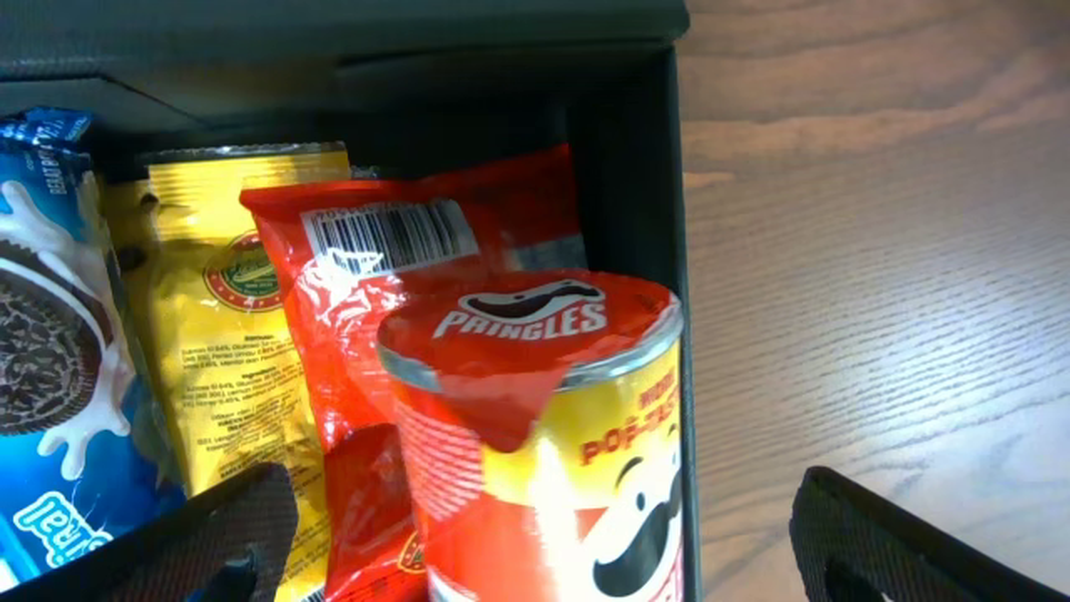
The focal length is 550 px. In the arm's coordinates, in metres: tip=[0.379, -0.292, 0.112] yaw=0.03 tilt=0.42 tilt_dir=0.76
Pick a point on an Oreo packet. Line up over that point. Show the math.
Oreo packet: at (91, 477)
Spot straight below the gripper: (519, 470)
Offset right in the picture ≈ -0.088 m
Offset up in the picture ≈ -0.011 m
Picture right, in the arm's axes = (cos(yaw), sin(yaw)) = (cos(0.03), sin(0.03)) = (1.000, 0.030)
Picture up, in the arm's axes = (-sin(yaw), cos(yaw)) = (-0.030, 1.000)
Move = offset right * picture right + offset up * picture up = -0.088 * (1.000, 0.030) + (-0.011) * (-0.030, 1.000) = (-0.088, -0.014) m
Goal = tip + move = (0.379, -0.292) + (-0.088, -0.014) = (0.291, -0.306) m
Length of the move = sqrt((-0.088)^2 + (-0.014)^2) = 0.089 m
Lined up before moving (within 0.02 m)? 0.089 >= 0.02, so no
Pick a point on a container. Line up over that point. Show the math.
Container: at (532, 358)
Spot straight below the gripper: (519, 470)
Offset right in the picture ≈ 0.003 m
Offset up in the picture ≈ 0.022 m
Picture right, in the arm's axes = (cos(yaw), sin(yaw)) = (cos(0.03), sin(0.03)) = (1.000, 0.030)
Picture up, in the arm's axes = (-sin(yaw), cos(yaw)) = (-0.030, 1.000)
Move = offset right * picture right + offset up * picture up = 0.003 * (1.000, 0.030) + 0.022 * (-0.030, 1.000) = (0.002, 0.022) m
Goal = tip + move = (0.379, -0.292) + (0.002, 0.022) = (0.381, -0.270) m
Length of the move = sqrt(0.002^2 + 0.022^2) = 0.022 m
Lined up before moving (within 0.02 m)? 0.022 >= 0.02, so no
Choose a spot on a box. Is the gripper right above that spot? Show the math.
Box: at (452, 84)
Spot straight below the gripper: (519, 470)
Offset right in the picture ≈ -0.003 m
Offset up in the picture ≈ 0.081 m
Picture right, in the arm's axes = (cos(yaw), sin(yaw)) = (cos(0.03), sin(0.03)) = (1.000, 0.030)
Picture up, in the arm's axes = (-sin(yaw), cos(yaw)) = (-0.030, 1.000)
Move = offset right * picture right + offset up * picture up = -0.003 * (1.000, 0.030) + 0.081 * (-0.030, 1.000) = (-0.005, 0.081) m
Goal = tip + move = (0.379, -0.292) + (-0.005, 0.081) = (0.374, -0.211) m
Length of the move = sqrt((-0.005)^2 + 0.081^2) = 0.081 m
Lined up (within 0.02 m)? 0.081 >= 0.02, so no
